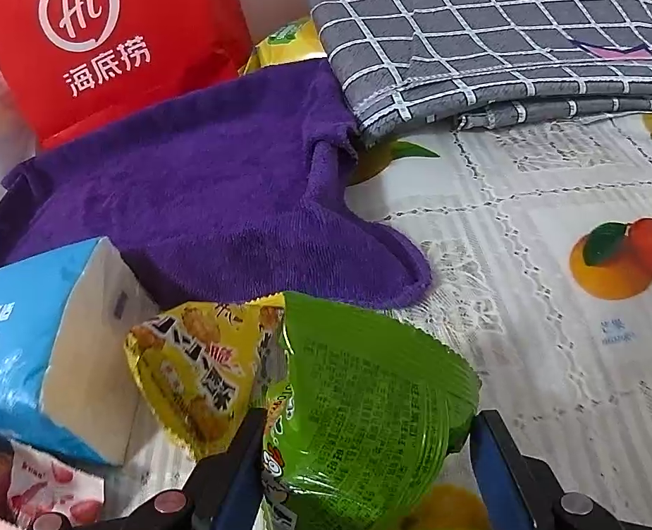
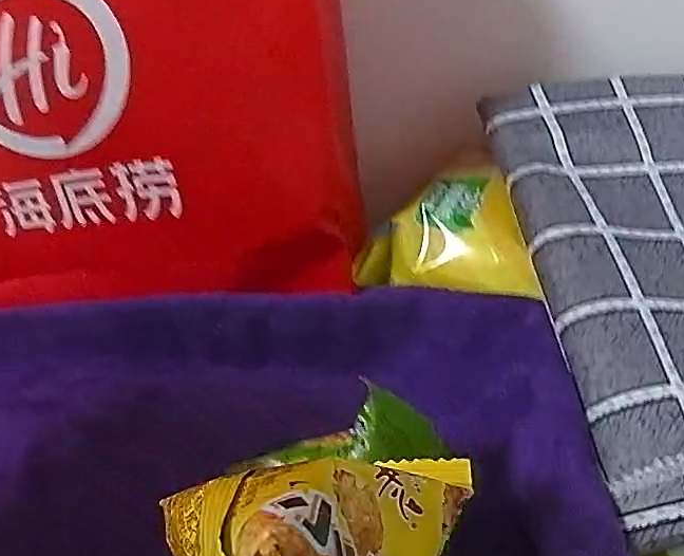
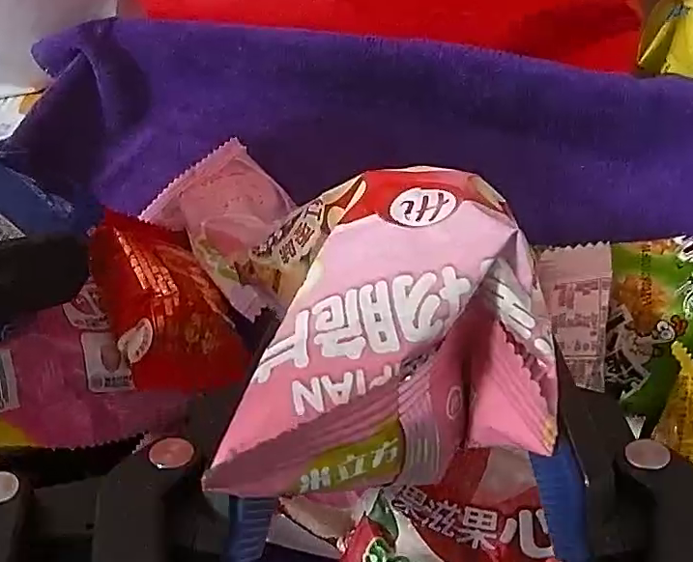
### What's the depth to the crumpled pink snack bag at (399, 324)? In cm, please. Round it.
9 centimeters

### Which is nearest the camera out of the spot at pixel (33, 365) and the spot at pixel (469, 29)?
The spot at pixel (33, 365)

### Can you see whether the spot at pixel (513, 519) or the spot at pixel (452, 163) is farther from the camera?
The spot at pixel (452, 163)

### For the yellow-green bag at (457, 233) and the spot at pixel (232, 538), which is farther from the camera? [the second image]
The yellow-green bag at (457, 233)

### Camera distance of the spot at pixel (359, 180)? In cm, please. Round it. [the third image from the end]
25 centimeters

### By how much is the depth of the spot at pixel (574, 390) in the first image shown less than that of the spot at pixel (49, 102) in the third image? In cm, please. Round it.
10 centimeters

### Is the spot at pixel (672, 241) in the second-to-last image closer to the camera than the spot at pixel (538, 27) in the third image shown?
No

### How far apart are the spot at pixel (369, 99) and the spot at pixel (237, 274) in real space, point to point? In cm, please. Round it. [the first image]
15 centimeters

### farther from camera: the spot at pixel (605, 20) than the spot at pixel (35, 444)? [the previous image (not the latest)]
Yes

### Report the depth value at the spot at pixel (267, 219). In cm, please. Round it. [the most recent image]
20 centimeters

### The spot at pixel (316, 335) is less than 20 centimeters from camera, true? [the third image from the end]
Yes

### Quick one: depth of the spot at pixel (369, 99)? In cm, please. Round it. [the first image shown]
27 centimeters

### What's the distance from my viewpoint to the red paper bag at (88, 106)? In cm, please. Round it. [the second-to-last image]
24 centimeters

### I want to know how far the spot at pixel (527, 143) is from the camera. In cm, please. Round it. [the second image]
30 centimeters

